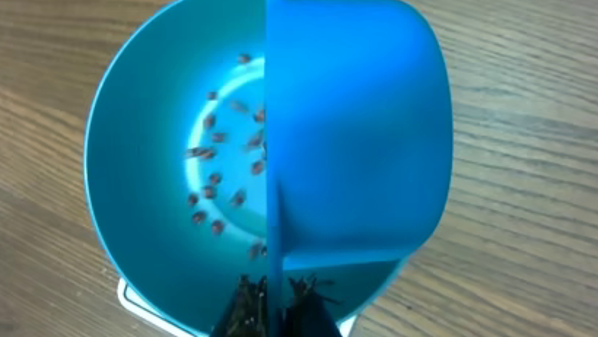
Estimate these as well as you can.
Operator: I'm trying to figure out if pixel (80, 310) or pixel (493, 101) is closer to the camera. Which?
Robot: Pixel (493, 101).
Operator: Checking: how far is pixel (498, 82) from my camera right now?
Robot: ~29 centimeters.
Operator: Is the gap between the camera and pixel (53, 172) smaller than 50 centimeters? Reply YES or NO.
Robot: YES.
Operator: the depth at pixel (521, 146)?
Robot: ~29 centimeters.
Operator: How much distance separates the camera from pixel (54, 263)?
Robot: ~35 centimeters.
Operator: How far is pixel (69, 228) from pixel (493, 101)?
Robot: ~31 centimeters.
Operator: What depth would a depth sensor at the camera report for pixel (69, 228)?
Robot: ~35 centimeters.
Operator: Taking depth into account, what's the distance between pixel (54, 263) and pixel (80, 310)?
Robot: ~4 centimeters.
